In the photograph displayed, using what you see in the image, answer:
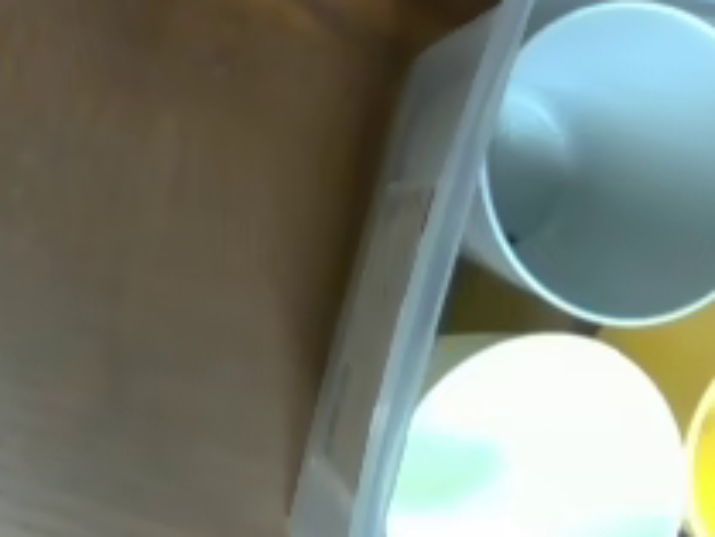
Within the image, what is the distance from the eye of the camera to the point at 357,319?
1.104ft

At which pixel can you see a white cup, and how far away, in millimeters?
[542,490], 279 millimeters

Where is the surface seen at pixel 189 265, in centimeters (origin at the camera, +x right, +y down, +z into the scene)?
(-5.2, -0.1, 33.5)

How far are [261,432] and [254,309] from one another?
0.126ft

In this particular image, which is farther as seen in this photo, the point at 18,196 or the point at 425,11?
the point at 425,11

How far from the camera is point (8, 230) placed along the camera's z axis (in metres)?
0.318

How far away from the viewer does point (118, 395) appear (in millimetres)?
331

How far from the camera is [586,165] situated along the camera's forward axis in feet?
1.179

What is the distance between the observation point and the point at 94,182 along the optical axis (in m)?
0.325

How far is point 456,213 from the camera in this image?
0.846 feet

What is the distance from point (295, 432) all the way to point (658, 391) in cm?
11.6

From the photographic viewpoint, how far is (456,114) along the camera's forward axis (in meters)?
0.294

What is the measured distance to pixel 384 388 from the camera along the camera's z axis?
25.1 centimetres

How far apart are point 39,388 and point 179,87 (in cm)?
10.0

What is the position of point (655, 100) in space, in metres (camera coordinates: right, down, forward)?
(0.078, -0.045, 0.313)

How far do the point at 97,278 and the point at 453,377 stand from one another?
0.387ft

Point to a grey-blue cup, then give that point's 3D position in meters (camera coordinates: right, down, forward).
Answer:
(634, 165), at (0.078, -0.030, 0.335)

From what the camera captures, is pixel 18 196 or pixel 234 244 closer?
pixel 18 196
